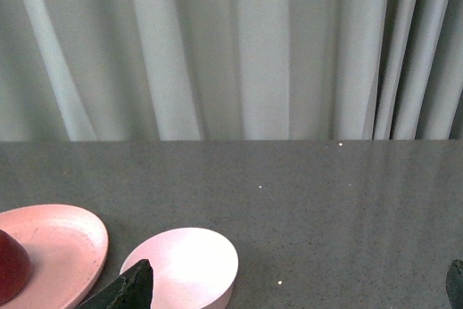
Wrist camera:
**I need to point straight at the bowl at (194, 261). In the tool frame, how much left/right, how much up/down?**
10.0 centimetres left, 21.4 centimetres down

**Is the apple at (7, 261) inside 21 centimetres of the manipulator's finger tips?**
Nope

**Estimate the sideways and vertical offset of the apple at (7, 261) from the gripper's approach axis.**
28.5 centimetres left, 17.9 centimetres down

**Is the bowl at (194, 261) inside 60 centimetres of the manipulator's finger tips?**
Yep

